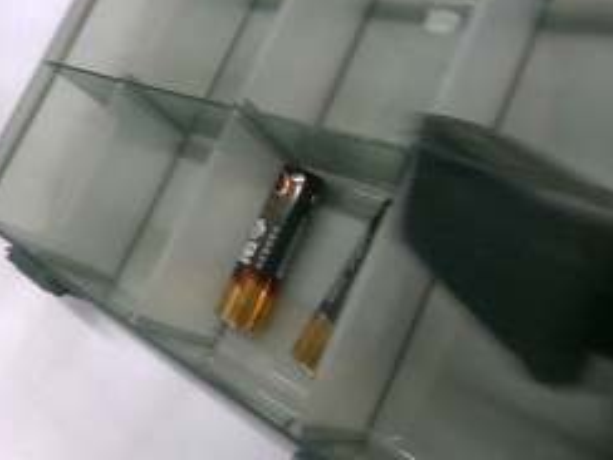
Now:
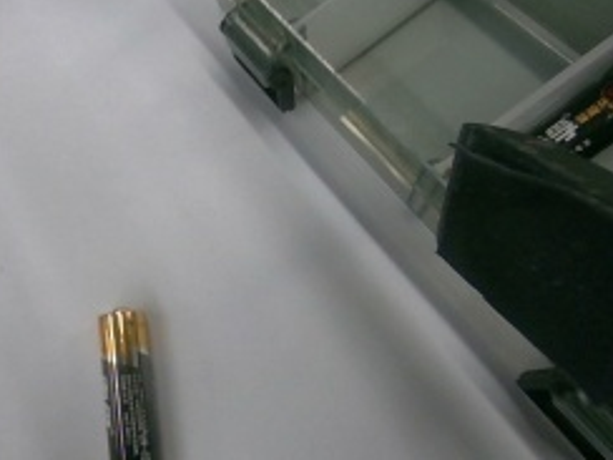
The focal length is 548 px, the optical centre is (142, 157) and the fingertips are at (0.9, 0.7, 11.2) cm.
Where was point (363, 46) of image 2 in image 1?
[139, 219]
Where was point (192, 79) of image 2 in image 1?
[41, 306]
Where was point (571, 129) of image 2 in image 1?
[262, 224]
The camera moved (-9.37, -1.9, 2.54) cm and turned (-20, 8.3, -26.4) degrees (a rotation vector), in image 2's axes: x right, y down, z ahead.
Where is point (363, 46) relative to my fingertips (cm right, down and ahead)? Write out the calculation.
Same point in image 1: (139, 219)
Lens distortion: small
With the camera's turn undone = (139, 219) rotated by (20, -8.3, 26.4) degrees = (77, 4)
Shift in x = 77 - 363 = -286 px
Pixels from centre = 77 - 142 = -65 px
Depth = (focal length · move right - pixels from centre · move ahead) / shift = (548 · (-9.37) - (-65) · 2.54) / (-286) = (-5134.76 - (-165.1)) / (-286) = -4969.66 / (-286) = 17.4 cm
Right of the camera = (x - centre x) · depth / focal length = (363 - 142) · 17.4 / 548 = 7.0 cm
Down from the camera = (y - centre y) · depth / focal length = (46 - 157) · 17.4 / 548 = -3.5 cm
Offset = (right, down, depth) - fingertips = (7.0, -3.5, 17.4) - (0.9, 0.7, 11.2) = (6.1, -4.2, 6.2) cm
If I closed now, would that point be between the fingertips? no
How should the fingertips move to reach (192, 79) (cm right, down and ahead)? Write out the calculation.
Same point in image 1: (41, 306)
Lens distortion: small
With the camera's turn undone = (41, 306) rotated by (20, -8.3, 26.4) degrees = (-53, 39)
Shift in x = -53 - 192 = -245 px
Pixels from centre = -53 - 142 = -195 px
Depth = (focal length · move right - pixels from centre · move ahead) / shift = (548 · (-9.37) - (-195) · 2.54) / (-245) = (-5134.76 - (-495.3)) / (-245) = -4639.46 / (-245) = 18.9 cm
Right of the camera = (x - centre x) · depth / focal length = (192 - 142) · 18.9 / 548 = 1.7 cm
Down from the camera = (y - centre y) · depth / focal length = (79 - 157) · 18.9 / 548 = -2.7 cm
Offset = (right, down, depth) - fingertips = (1.7, -2.7, 18.9) - (0.9, 0.7, 11.2) = (0.8, -3.4, 7.7) cm
If I closed now, would that point be between the fingertips? no
